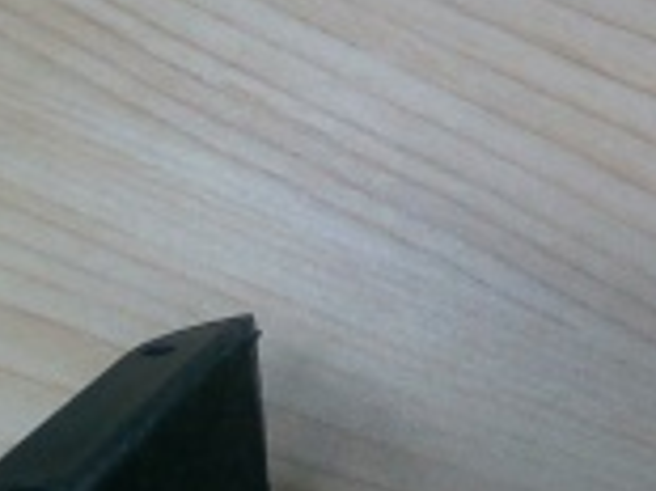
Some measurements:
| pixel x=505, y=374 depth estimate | 0.108 metres |
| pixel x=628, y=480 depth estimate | 0.098 metres |
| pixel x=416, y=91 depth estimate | 0.133 metres |
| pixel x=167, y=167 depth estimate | 0.134 metres |
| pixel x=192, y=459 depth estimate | 0.079 metres |
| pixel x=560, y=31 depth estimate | 0.134 metres |
